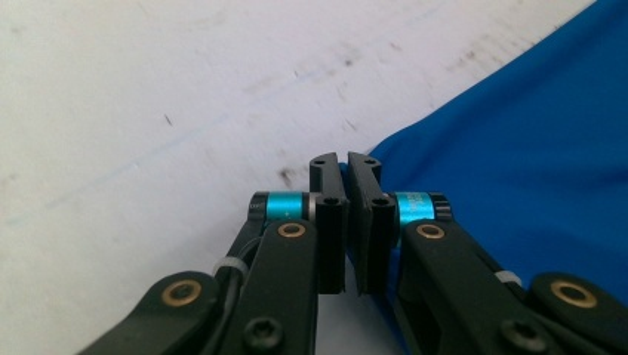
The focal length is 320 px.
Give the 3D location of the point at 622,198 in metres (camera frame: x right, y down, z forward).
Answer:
(0.128, 0.009, 0.133)

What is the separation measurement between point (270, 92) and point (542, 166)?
0.425 ft

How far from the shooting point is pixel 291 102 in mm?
155

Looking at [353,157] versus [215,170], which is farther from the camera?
[215,170]

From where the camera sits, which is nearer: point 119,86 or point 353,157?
point 353,157

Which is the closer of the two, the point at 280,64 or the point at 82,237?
the point at 82,237

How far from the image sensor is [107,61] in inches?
6.05

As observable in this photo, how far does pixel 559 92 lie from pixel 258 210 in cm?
18.1

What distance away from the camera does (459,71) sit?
179 mm

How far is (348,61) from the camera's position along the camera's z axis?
173 mm

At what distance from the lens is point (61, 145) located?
5.15 inches

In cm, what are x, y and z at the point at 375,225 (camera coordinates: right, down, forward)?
(1.6, 1.2, 8.2)

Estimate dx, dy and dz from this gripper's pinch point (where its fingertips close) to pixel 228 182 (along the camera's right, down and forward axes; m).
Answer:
(-0.045, 0.000, 0.021)

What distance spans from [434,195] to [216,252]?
0.259 feet

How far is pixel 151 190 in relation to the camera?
127 mm

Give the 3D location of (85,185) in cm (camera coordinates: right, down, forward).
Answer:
(-8.9, 0.3, 12.4)

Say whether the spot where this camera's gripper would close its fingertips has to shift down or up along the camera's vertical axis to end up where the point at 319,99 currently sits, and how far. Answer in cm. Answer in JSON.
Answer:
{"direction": "up", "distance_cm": 4.0}

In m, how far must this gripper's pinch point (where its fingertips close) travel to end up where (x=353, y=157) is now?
0.01

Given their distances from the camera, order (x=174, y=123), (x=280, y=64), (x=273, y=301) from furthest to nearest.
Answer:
(x=280, y=64) > (x=174, y=123) > (x=273, y=301)

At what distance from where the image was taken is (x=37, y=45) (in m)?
0.15

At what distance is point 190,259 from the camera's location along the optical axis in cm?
11.7

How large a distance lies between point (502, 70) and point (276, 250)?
17.8 cm

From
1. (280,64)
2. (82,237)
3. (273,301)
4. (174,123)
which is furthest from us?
(280,64)

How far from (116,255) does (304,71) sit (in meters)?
0.12

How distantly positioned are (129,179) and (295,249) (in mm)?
93

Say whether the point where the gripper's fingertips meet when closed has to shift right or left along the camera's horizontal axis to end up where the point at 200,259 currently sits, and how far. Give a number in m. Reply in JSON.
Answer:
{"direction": "left", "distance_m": 0.051}

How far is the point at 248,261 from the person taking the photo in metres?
0.07
